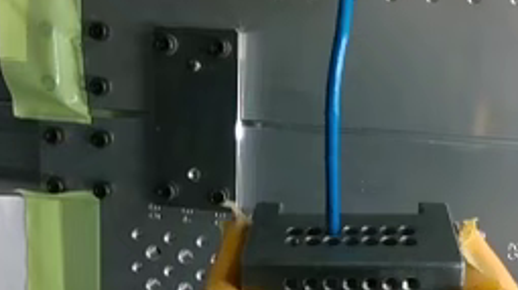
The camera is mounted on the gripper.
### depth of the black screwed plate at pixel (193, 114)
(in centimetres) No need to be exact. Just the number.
33

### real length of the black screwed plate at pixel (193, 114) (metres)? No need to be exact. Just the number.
0.10

